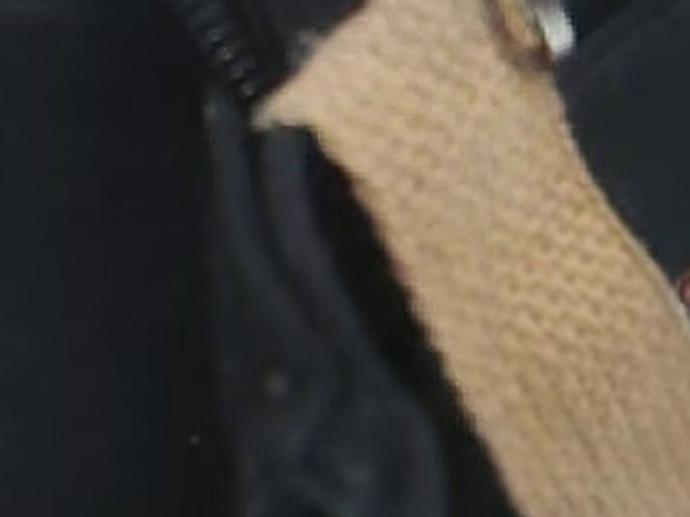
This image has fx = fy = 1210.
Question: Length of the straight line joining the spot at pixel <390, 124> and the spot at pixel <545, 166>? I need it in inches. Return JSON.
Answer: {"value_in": 0.7}

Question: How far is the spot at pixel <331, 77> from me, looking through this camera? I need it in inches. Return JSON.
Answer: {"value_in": 3.5}

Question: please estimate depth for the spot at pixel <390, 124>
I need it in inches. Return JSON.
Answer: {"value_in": 3.7}

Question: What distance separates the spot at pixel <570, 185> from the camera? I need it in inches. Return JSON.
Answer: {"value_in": 4.2}

